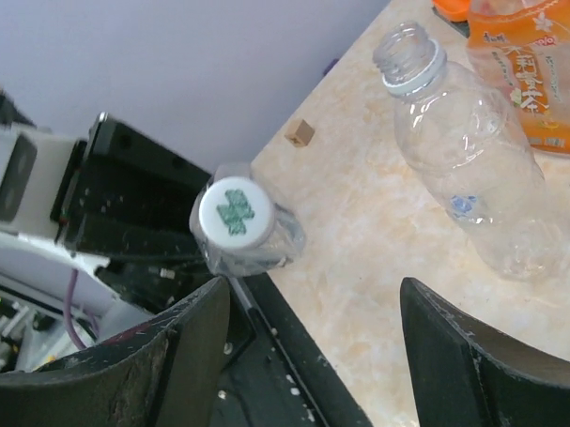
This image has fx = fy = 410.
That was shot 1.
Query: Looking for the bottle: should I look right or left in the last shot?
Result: Right.
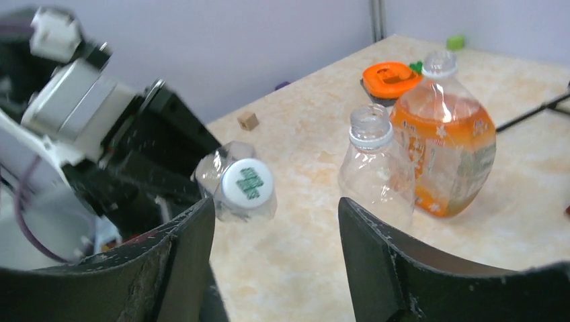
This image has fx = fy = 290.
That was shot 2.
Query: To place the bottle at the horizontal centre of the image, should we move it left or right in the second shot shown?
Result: Left.
